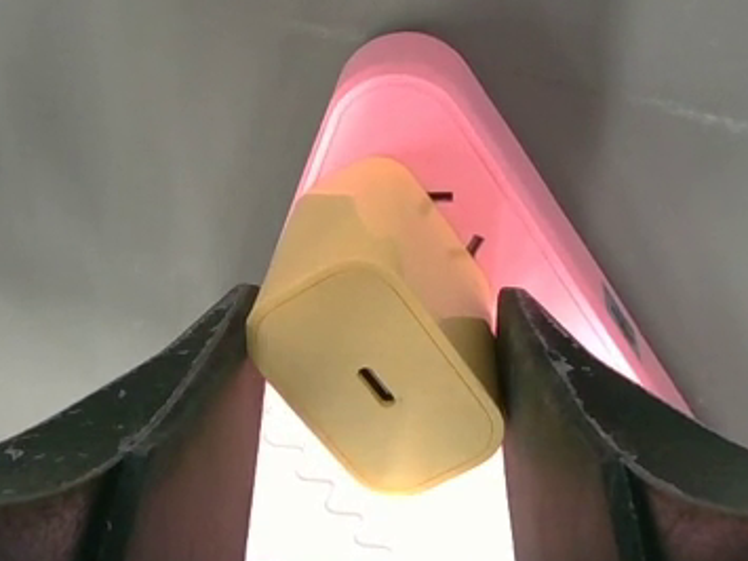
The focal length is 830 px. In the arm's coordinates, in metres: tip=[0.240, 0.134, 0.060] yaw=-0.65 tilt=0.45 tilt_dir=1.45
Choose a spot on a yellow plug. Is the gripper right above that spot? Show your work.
Yellow plug: pixel (369, 321)
Where the gripper would land: (383, 302)
Offset right in the image ≈ 0.004 m
Offset up in the image ≈ 0.015 m (measured in the arm's xy plane; from this camera angle, the point appears below the landing spot)
Image right, in the arm's axes = (cos(yaw), sin(yaw)) = (cos(-0.65), sin(-0.65)) = (0.796, -0.605)
Image up, in the arm's axes = (-sin(yaw), cos(yaw)) = (0.605, 0.796)
Move = offset right * image right + offset up * image up = 0.004 * (0.796, -0.605) + 0.015 * (0.605, 0.796) = (0.012, 0.010) m
New position = tip + move = (0.240, 0.134) + (0.012, 0.010) = (0.252, 0.144) m
Distance to move = sqrt(0.012^2 + 0.010^2) = 0.016 m
Lined up (within 0.02 m)? 0.016 < 0.02, so yes
